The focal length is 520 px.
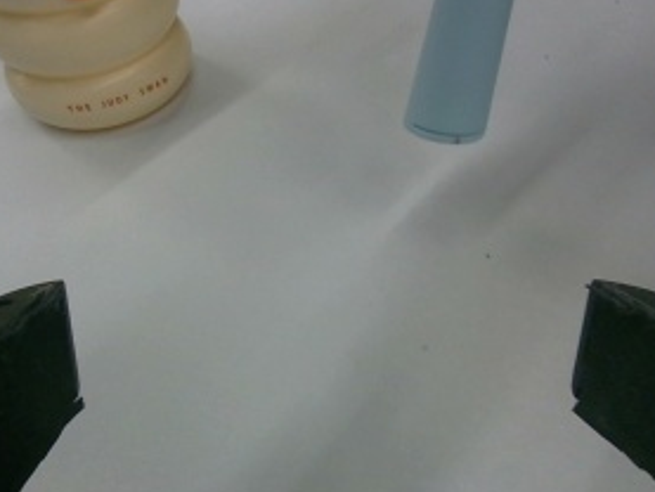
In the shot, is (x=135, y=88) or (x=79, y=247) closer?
(x=79, y=247)

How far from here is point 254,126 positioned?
27.9cm

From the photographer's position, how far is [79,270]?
0.219 m

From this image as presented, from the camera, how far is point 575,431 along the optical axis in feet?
0.593

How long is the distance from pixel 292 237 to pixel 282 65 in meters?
0.135

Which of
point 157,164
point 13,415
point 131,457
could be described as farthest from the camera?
point 157,164

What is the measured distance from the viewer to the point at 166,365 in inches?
7.55

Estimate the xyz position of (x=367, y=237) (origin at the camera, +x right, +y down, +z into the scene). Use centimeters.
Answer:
(1.7, -0.4, 23.1)

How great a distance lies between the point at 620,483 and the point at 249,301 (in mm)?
143

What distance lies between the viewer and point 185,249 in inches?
8.92

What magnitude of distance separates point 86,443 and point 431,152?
203 mm

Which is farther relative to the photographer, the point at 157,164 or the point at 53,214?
the point at 157,164

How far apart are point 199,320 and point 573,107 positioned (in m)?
0.227

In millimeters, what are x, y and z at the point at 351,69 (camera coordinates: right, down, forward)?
(13, -105, 311)

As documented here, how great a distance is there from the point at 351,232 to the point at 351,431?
90 millimetres

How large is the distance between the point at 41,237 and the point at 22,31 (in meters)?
0.094

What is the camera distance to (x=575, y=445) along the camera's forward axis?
0.178 m

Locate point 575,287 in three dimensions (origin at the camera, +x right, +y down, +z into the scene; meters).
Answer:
(0.100, 0.017, 0.217)

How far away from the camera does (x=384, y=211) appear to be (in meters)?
0.242

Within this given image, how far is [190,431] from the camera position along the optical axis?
17.6 centimetres

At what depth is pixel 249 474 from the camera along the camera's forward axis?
0.552ft

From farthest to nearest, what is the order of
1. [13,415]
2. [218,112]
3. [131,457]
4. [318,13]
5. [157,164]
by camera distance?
[318,13] → [218,112] → [157,164] → [131,457] → [13,415]

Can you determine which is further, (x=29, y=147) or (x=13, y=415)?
(x=29, y=147)
